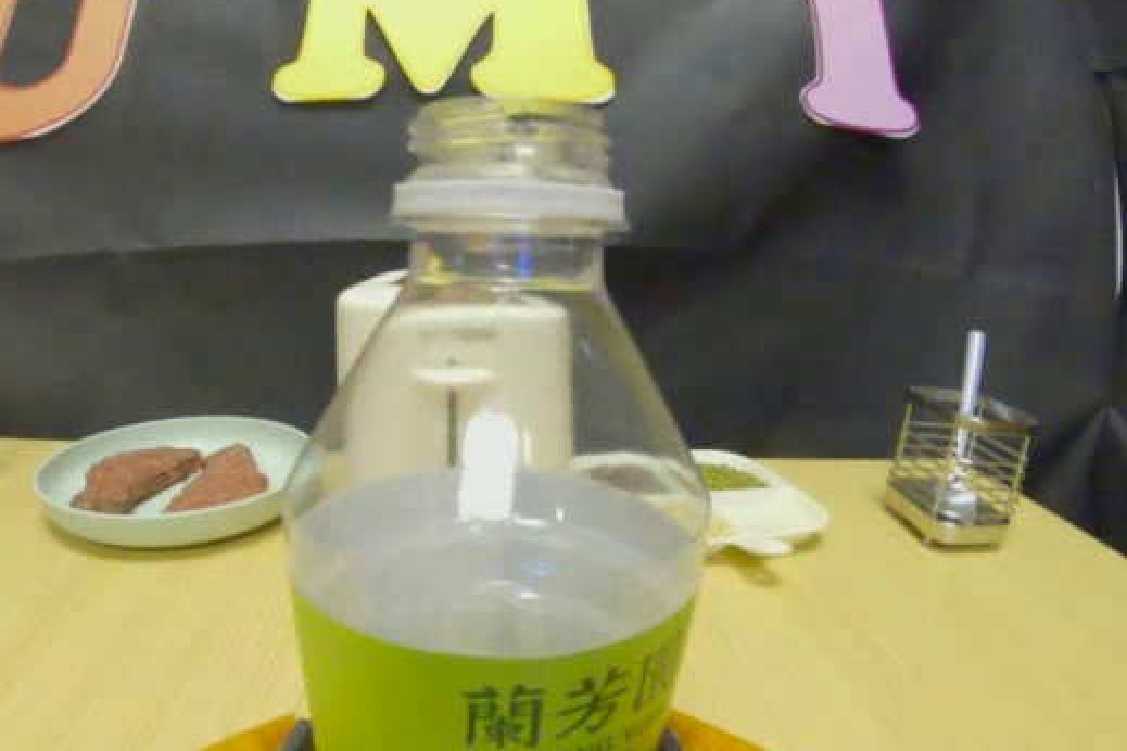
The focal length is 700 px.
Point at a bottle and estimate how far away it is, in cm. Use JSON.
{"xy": [494, 485], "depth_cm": 9.1}
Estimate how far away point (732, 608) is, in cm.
33.5
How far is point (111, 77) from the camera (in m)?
0.53
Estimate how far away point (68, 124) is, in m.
0.53
